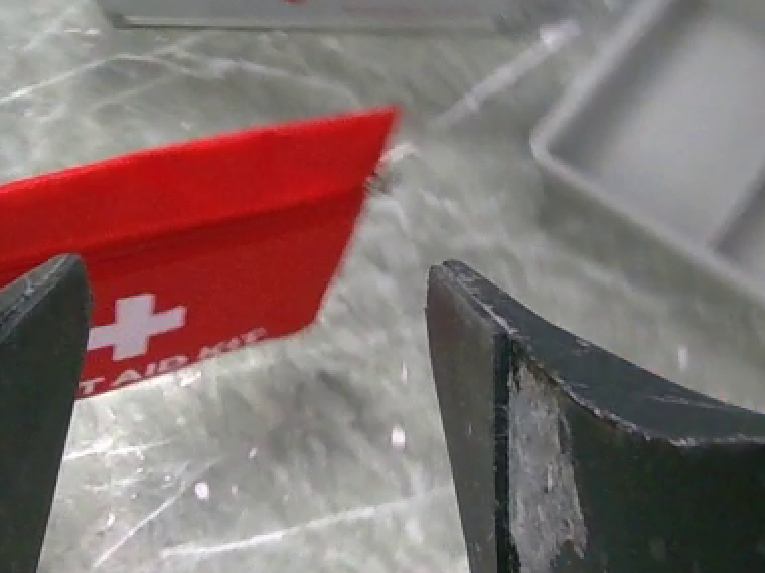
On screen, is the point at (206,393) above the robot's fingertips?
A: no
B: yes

A

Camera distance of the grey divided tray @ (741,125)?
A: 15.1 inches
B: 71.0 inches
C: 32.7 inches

A

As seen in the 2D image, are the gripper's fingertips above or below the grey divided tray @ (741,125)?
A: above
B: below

B

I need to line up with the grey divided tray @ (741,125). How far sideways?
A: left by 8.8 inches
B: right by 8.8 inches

B

